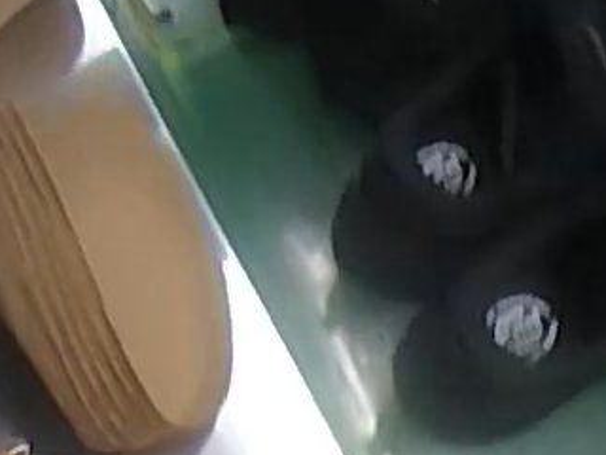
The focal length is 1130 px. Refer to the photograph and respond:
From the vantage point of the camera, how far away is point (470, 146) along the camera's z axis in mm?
647

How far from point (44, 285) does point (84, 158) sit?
14.6 cm

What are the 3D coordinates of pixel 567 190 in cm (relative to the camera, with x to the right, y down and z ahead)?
(13.3, -1.8, 57.6)

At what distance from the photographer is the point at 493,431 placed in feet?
2.072

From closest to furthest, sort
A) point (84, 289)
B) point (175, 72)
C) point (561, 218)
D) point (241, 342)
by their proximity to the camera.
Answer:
1. point (84, 289)
2. point (561, 218)
3. point (241, 342)
4. point (175, 72)

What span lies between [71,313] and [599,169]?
26.8cm

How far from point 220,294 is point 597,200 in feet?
0.684

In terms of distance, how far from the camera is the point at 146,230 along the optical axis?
0.651 m

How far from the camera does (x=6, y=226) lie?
53.5 cm

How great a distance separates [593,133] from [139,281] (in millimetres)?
257

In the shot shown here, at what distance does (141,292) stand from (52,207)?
0.396ft

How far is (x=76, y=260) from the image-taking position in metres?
0.522

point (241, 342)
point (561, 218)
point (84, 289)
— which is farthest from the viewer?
point (241, 342)

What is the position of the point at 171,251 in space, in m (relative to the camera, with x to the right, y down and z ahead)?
(-0.075, 0.014, 0.645)

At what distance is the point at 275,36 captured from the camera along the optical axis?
0.718 meters

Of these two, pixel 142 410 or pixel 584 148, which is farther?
pixel 584 148

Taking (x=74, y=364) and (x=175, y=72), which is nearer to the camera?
(x=74, y=364)

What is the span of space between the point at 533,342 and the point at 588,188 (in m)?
0.102

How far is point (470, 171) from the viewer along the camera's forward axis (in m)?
0.669

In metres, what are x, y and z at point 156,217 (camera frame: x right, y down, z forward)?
(-0.085, -0.006, 0.653)

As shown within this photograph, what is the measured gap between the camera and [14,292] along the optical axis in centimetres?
53.9

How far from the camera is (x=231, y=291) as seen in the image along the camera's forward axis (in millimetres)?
632
